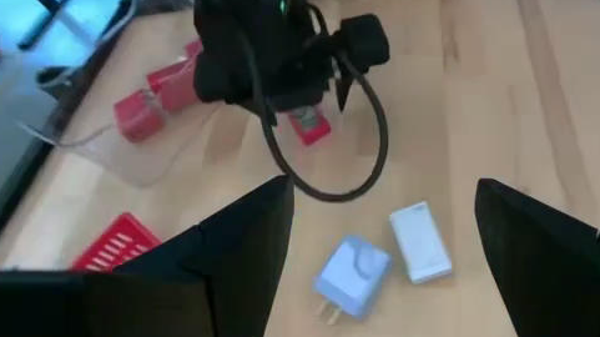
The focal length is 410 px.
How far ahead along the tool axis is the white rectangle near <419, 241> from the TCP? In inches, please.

Looks like 7.5 in.

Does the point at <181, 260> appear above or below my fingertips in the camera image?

In the camera image, the point at <181, 260> is below the fingertips.

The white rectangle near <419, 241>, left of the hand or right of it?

Right, no doubt.

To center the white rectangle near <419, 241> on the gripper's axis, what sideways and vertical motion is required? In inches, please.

Shift 2.0 in to the right and 6.1 in down.

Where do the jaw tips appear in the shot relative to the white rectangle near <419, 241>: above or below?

In the shot, the jaw tips are above the white rectangle near <419, 241>.

